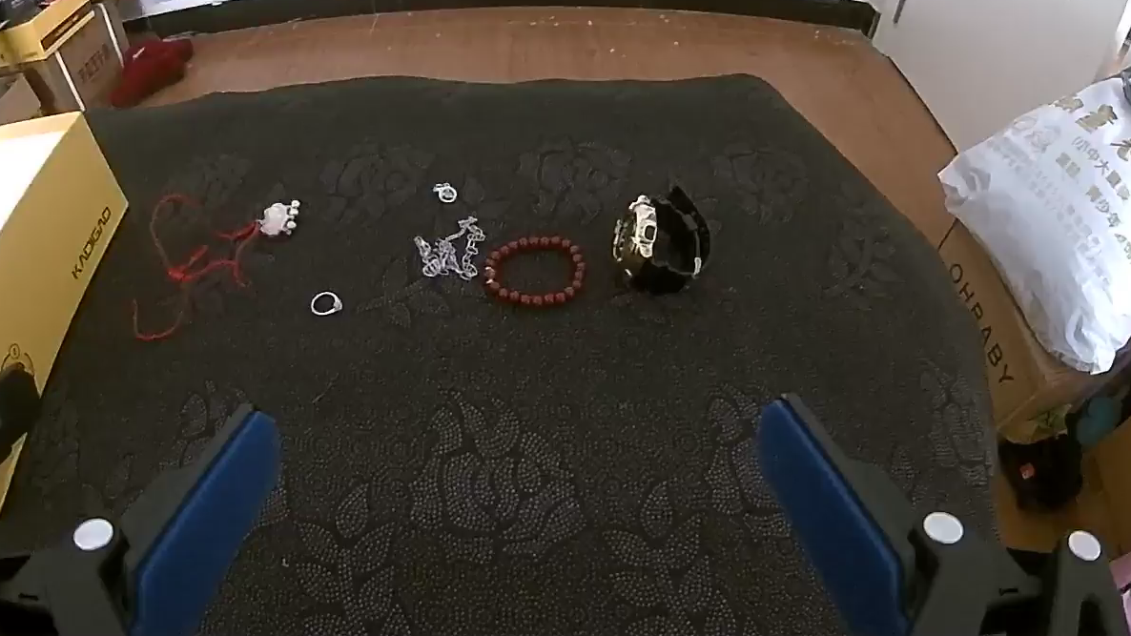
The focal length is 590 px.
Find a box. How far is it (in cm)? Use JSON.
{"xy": [43, 198], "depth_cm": 32.4}
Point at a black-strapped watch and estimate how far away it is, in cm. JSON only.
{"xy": [658, 236], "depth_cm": 38.9}
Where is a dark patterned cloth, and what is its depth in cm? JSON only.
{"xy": [520, 560], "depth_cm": 26.9}
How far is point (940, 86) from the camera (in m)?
1.266
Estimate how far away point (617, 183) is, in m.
0.459
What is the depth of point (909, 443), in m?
0.298
